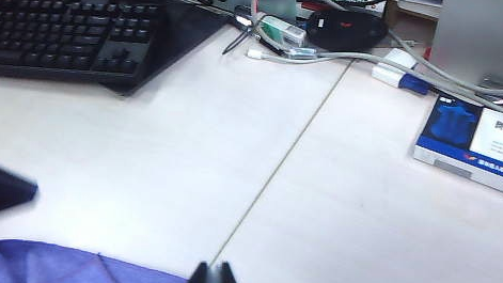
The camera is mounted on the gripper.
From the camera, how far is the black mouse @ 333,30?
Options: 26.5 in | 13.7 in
26.5 in
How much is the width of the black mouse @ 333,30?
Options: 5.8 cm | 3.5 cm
5.8 cm
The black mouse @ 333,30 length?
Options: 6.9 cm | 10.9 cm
10.9 cm
